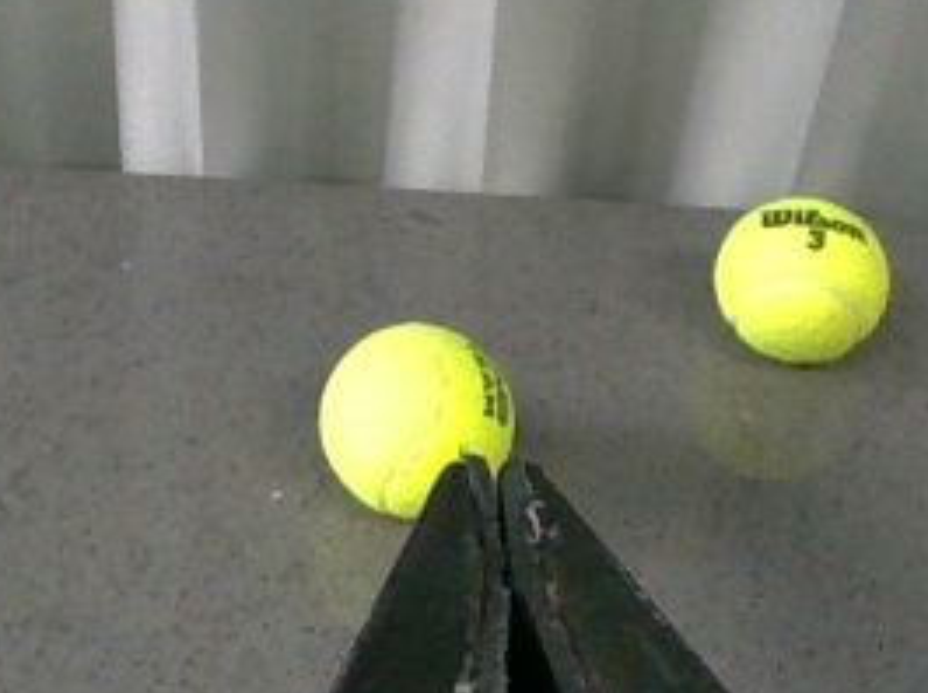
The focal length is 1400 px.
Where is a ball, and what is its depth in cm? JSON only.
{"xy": [800, 257], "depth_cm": 55.7}
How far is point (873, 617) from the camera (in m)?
0.465
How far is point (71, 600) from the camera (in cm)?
45.1
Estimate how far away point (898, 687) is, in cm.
44.1
